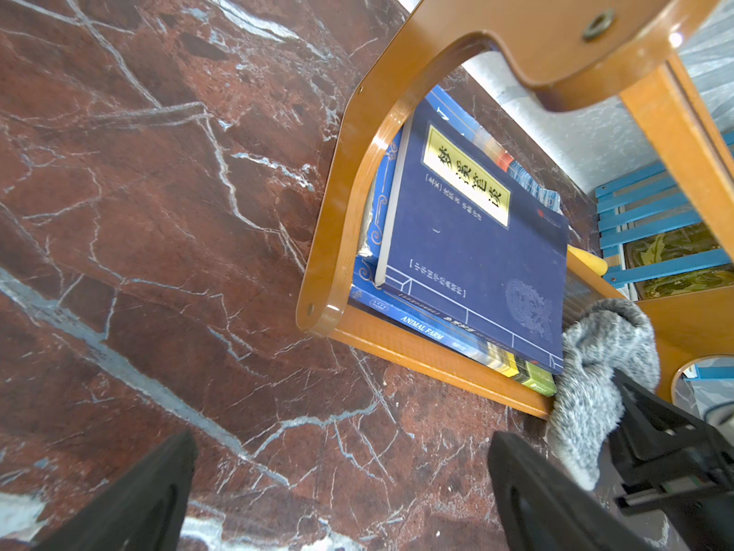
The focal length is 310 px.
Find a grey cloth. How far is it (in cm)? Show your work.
Location: (610, 339)
Edge pixels: (552, 452), (640, 310)
Span in the image = √((640 − 552)² + (452 − 310)²) = 167 px
Real span ≈ 15.0 cm
Distance from the camera = focal length × real span ÷ span in the image = 310 × 15.0 ÷ 167 = 27.8 cm
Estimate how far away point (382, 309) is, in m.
0.18
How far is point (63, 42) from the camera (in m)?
0.15
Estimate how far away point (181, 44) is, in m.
0.19
